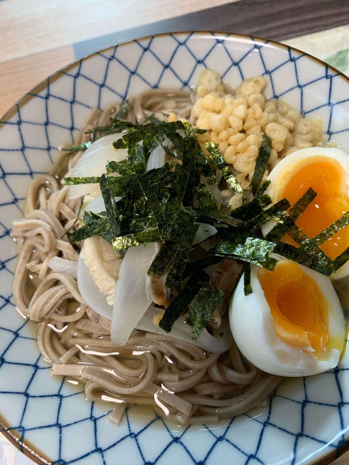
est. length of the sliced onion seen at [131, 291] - 4.3 cm
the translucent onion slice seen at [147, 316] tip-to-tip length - 7.3 cm
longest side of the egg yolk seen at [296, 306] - 4.2 cm
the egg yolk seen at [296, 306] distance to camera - 15.5 cm
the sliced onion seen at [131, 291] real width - 1.4 cm
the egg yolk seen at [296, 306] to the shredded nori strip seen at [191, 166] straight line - 7.6 cm
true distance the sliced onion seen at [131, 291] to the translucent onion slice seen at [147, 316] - 1.9 cm
